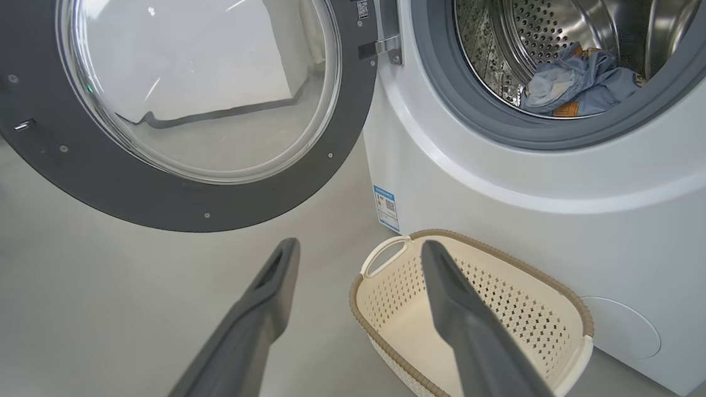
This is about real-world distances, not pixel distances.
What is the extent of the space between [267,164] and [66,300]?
69.6 centimetres

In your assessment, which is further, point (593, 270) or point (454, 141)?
point (454, 141)

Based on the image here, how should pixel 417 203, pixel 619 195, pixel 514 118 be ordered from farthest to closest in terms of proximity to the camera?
pixel 417 203 > pixel 514 118 > pixel 619 195

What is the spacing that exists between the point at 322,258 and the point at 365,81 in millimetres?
403

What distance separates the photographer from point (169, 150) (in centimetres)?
37.0

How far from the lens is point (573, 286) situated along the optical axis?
404 mm

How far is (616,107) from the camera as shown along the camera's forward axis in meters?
0.29

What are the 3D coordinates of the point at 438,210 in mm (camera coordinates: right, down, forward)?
(153, 23, 545)

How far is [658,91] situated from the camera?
25.9cm

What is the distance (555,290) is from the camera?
1.293 feet

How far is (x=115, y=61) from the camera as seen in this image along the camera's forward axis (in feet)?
0.99

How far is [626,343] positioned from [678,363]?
52 millimetres

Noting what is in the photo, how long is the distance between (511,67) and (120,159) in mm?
663

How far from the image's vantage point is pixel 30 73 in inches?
11.03

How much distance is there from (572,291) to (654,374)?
0.15m

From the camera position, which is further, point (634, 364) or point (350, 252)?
point (350, 252)

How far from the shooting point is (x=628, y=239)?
1.060ft

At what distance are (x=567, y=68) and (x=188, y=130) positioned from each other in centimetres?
52.3

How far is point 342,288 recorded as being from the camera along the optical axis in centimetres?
61.1

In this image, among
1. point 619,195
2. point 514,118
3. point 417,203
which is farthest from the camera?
point 417,203

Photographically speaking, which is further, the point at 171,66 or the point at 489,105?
the point at 489,105

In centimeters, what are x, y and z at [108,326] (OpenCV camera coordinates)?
(-51.6, 27.2, 62.6)

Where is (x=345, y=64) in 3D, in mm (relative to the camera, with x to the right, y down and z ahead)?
(-10, -182, 418)
